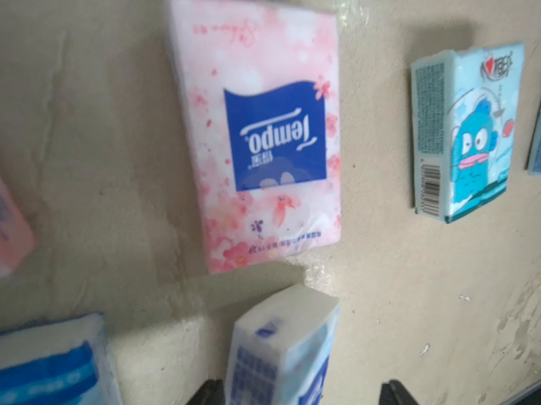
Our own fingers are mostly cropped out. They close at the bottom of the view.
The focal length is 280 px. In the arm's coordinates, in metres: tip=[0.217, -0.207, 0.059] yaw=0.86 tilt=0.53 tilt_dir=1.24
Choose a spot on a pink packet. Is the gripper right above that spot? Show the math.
Pink packet: pixel (277, 381)
Spot straight below the gripper: (298, 383)
Offset right in the picture ≈ -0.008 m
Offset up in the picture ≈ 0.005 m
Picture right, in the arm's axes = (cos(yaw), sin(yaw)) = (cos(0.86), sin(0.86)) = (0.652, 0.758)
Picture up, in the arm's axes = (-sin(yaw), cos(yaw)) = (-0.758, 0.652)
Move = offset right * picture right + offset up * picture up = -0.008 * (0.652, 0.758) + 0.005 * (-0.758, 0.652) = (-0.009, -0.003) m
New position = tip + move = (0.217, -0.207) + (-0.009, -0.003) = (0.208, -0.210) m
Length of the move = sqrt((-0.009)^2 + (-0.003)^2) = 0.009 m
Lined up (within 0.02 m)? 0.009 < 0.02, so yes
